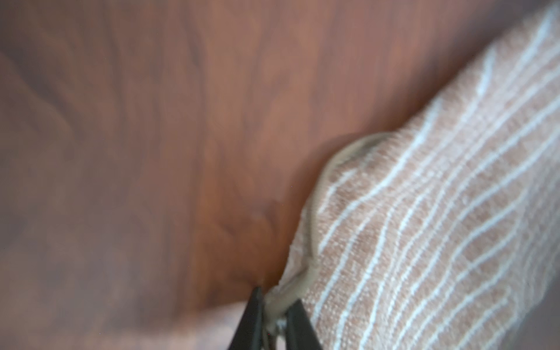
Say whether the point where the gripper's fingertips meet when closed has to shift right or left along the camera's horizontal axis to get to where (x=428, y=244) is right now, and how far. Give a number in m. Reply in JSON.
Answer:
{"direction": "right", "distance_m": 0.073}

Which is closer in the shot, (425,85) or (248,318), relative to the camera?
(248,318)

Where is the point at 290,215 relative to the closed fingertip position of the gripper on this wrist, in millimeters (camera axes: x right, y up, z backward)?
(7, 33, -2)

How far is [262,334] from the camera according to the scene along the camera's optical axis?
73 millimetres

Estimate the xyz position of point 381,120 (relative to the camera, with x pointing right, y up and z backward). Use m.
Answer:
(0.054, 0.027, -0.100)

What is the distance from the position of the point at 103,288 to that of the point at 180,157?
0.199ft

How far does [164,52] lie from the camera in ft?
0.246

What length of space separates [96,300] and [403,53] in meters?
0.177

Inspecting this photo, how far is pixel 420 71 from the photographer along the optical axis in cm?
10.1

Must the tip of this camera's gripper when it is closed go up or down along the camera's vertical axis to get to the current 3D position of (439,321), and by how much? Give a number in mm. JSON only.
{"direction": "down", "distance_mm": 21}

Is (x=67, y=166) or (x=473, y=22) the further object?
(x=473, y=22)

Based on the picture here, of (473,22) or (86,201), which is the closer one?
(86,201)

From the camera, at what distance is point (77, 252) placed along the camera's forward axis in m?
0.078

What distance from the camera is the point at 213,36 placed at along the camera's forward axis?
0.256ft

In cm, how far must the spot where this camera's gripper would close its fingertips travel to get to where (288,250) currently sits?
1.8

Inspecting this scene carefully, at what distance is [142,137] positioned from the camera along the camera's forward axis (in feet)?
0.254

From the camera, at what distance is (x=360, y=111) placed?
0.098m

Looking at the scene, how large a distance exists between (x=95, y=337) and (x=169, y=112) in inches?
3.79

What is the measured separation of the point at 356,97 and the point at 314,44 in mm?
31

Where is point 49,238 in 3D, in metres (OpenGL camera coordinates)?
(-0.087, -0.022, -0.075)

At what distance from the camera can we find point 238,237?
93 mm

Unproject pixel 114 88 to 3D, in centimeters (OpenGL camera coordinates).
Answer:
(-6.0, 3.1, -7.3)

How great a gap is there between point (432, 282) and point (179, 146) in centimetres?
13.5

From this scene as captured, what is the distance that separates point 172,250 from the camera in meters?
0.087

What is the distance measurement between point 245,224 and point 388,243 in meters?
0.069
